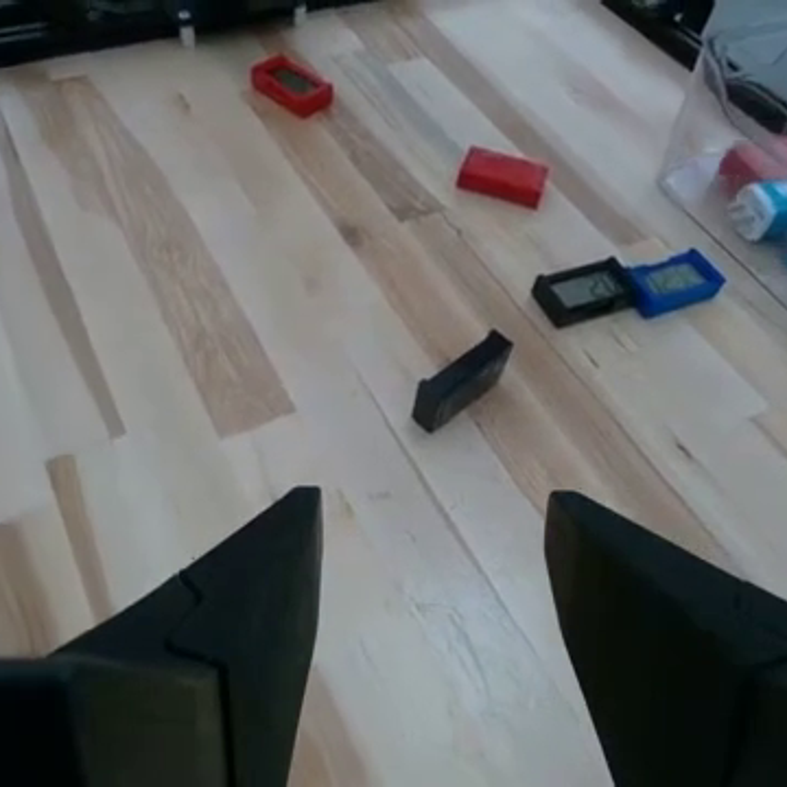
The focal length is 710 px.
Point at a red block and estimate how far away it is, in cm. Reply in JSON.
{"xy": [503, 175], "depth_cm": 51.8}
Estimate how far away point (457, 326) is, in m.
0.451
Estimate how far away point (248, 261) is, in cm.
47.0
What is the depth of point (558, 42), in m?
0.671
